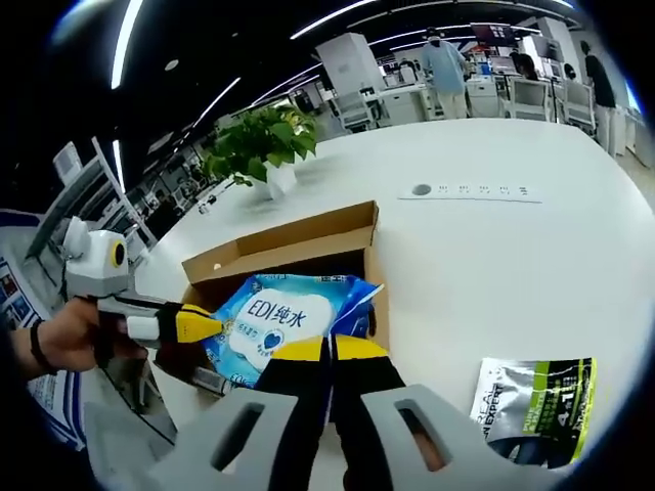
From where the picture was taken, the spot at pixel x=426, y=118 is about 249.3 cm away.
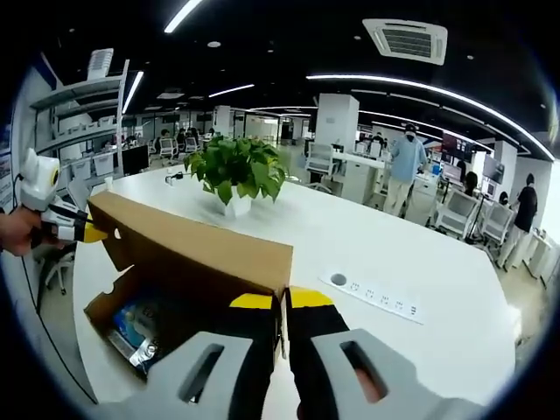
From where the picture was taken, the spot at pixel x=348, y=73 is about 293.4 cm away.
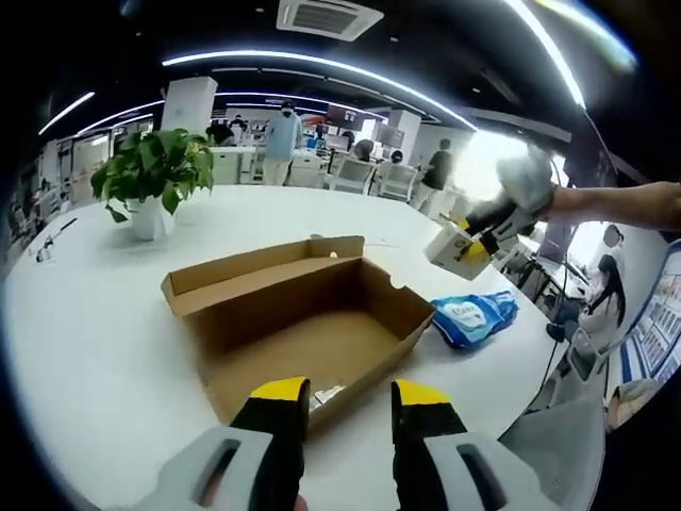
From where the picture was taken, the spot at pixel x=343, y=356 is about 30.4 cm away.
